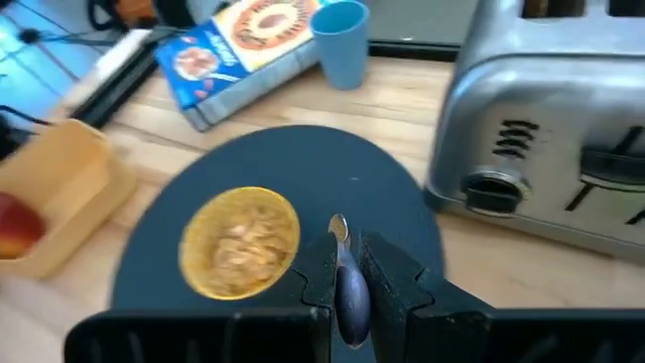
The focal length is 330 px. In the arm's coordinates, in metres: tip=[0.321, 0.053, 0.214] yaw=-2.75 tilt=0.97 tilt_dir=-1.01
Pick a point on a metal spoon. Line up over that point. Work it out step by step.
Metal spoon: pixel (349, 282)
Spot straight below the gripper: (392, 341)
Offset right in the image ≈ 0.001 m
Offset up in the image ≈ -0.019 m, after correcting for the viewing angle (in raw pixels, the point is above the landing spot)
Image right, in the arm's axes = (cos(yaw), sin(yaw)) = (cos(-2.75), sin(-2.75)) = (-0.924, -0.382)
Image up, in the arm's axes = (-sin(yaw), cos(yaw)) = (0.382, -0.924)
Move = offset right * image right + offset up * image up = 0.001 * (-0.924, -0.382) + (-0.019) * (0.382, -0.924) = (-0.008, 0.017) m
New position = tip + move = (0.321, 0.053) + (-0.008, 0.017) = (0.313, 0.070) m
Distance to move = sqrt((-0.008)^2 + 0.017^2) = 0.019 m
Lined up before moving (within 0.02 m)? 0.019 < 0.02, so yes
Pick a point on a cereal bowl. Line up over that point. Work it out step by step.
Cereal bowl: pixel (240, 242)
Spot straight below the gripper: (392, 341)
Offset right in the image ≈ -0.135 m
Offset up in the image ≈ 0.086 m
Image right, in the arm's axes = (cos(yaw), sin(yaw)) = (cos(-2.75), sin(-2.75)) = (-0.924, -0.382)
Image up, in the arm's axes = (-sin(yaw), cos(yaw)) = (0.382, -0.924)
Move = offset right * image right + offset up * image up = -0.135 * (-0.924, -0.382) + 0.086 * (0.382, -0.924) = (0.158, -0.028) m
New position = tip + move = (0.321, 0.053) + (0.158, -0.028) = (0.479, 0.025) m
Distance to move = sqrt(0.158^2 + (-0.028)^2) = 0.160 m
Lined up before moving (within 0.02 m)? 0.160 >= 0.02, so no
